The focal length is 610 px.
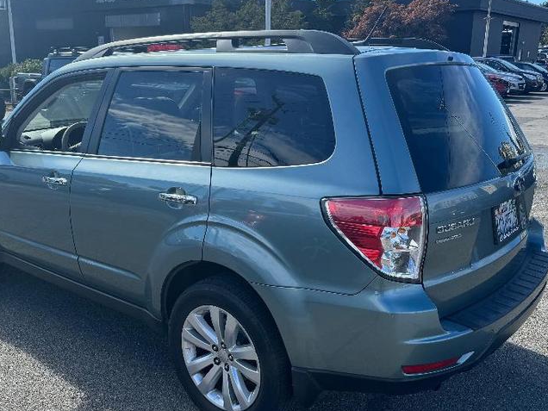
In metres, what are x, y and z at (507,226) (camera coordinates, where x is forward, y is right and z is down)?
(3.07, 1.17, 0.10)

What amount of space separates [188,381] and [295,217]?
121cm

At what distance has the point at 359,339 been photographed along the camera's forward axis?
2.54 m

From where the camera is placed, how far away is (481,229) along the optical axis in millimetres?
2826

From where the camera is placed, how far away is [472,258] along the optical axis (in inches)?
110

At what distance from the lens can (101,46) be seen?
4.05 metres

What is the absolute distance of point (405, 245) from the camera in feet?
8.11

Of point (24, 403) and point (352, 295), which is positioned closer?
point (352, 295)

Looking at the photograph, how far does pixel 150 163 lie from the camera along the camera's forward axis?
325cm

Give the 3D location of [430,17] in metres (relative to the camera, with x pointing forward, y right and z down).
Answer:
(37.35, 9.59, -11.53)

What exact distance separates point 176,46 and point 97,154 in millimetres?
1080

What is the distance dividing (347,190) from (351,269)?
1.05ft

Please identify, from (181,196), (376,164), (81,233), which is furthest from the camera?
(81,233)

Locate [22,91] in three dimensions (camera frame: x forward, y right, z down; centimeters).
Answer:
(2099, -882, -399)

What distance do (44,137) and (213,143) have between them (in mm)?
1894

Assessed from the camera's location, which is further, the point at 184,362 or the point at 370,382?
the point at 184,362

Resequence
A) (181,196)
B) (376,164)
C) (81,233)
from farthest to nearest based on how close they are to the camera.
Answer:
(81,233), (181,196), (376,164)

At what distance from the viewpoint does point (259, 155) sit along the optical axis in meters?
2.83

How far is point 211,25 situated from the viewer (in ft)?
114

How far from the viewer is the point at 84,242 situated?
3.61 m

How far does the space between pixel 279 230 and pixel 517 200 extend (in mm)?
1343

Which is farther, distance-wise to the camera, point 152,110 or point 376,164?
point 152,110

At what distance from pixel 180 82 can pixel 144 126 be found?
33 cm
